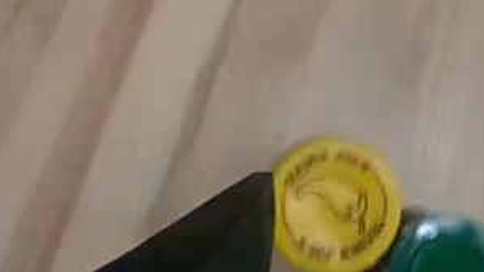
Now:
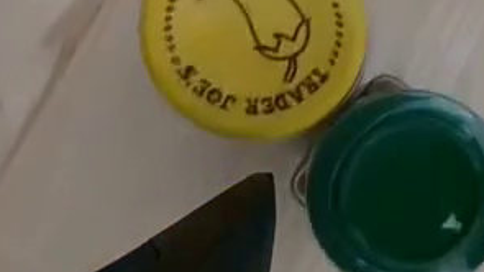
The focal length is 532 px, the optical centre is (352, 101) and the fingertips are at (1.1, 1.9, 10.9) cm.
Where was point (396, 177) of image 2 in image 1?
out of view
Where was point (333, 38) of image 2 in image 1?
[382, 199]
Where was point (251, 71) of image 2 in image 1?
[338, 232]
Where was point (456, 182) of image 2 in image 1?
[478, 269]
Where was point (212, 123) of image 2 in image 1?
[323, 271]
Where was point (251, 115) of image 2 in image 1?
[345, 259]
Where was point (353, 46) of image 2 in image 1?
[394, 201]
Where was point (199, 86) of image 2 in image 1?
[310, 249]
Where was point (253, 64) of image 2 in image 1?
[338, 228]
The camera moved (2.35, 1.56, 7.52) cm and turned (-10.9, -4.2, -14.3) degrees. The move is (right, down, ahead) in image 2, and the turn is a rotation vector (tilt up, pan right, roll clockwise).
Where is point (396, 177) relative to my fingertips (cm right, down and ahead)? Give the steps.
Match in image 1: out of view, so can't triangulate
Depth ≈ 11.2 cm
Right of the camera = (x - centre x) * depth / focal length = (396 - 352) * 11.2 / 532 = 0.9 cm
Down from the camera = (y - centre y) * depth / focal length = (177 - 101) * 11.2 / 532 = 1.6 cm
Offset = (right, down, depth) - fingertips = (0.9, 1.6, 11.2) - (1.1, 1.9, 10.9) = (-0.2, -0.3, 0.3) cm
Between the fingers? yes
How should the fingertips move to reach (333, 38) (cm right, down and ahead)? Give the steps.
Match in image 1: (382, 199)
Lens distortion: small
Corrected for the turn = (382, 199) rotated by (10.9, 4.2, 14.3) degrees = (408, 107)
Disparity in x = 408 - 333 = 75 px
Pixels from centre = 408 - 352 = 56 px
Depth = (focal length * move right - pixels from centre * move ahead) / disparity = (532 * 2.35 - 56 * 7.52) / 75 = (1250.2 - 421.12) / 75 = 829.08 / 75 = 11.1 cm
Right of the camera = (x - centre x) * depth / focal length = (333 - 352) * 11.1 / 532 = -0.4 cm
Down from the camera = (y - centre y) * depth / focal length = (38 - 101) * 11.1 / 532 = -1.3 cm
Offset = (right, down, depth) - fingertips = (-0.4, -1.3, 11.1) - (1.1, 1.9, 10.9) = (-1.5, -3.2, 0.2) cm
Between the fingers? no
